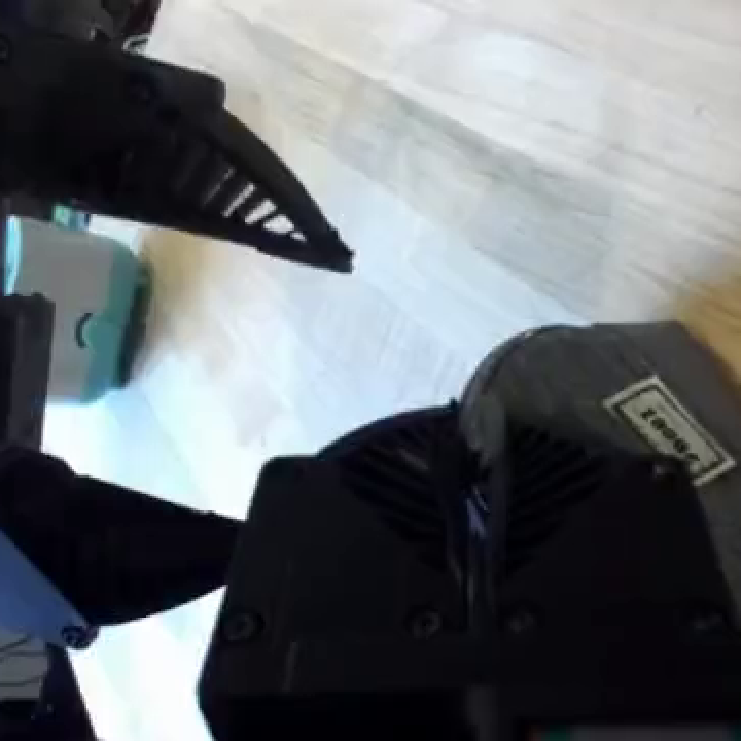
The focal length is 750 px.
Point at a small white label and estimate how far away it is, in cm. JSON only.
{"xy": [645, 404], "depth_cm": 23.3}
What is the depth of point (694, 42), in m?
0.283
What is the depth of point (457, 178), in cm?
36.2
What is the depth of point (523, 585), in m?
0.117
